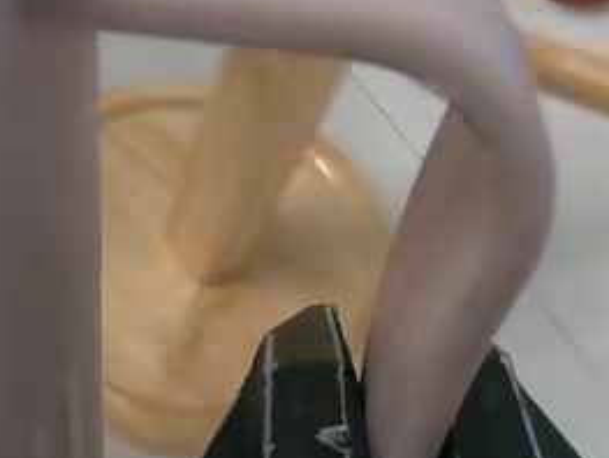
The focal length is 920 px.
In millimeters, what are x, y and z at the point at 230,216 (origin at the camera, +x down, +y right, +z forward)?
(-3, -20, 241)

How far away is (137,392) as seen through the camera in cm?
24.8

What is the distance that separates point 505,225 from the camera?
2.47 inches

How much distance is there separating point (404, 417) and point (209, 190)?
175mm

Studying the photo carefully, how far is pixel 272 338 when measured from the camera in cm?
8.0

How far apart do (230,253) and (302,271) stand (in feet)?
0.107

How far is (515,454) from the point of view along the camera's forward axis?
6.6 cm

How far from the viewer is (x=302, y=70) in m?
0.198

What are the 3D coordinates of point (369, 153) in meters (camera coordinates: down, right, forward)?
(-0.027, 0.023, 0.327)

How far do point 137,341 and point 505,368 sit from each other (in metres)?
0.194

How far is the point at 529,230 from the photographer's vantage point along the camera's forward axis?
0.063 m

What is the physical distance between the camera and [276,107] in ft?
0.682

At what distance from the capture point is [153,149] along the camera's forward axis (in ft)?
0.945

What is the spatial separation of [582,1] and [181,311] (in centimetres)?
23.4

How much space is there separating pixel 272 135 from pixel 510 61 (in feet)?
0.517

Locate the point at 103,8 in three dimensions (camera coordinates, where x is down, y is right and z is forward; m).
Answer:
(-0.015, -0.013, 0.060)

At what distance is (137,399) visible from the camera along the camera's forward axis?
0.247m
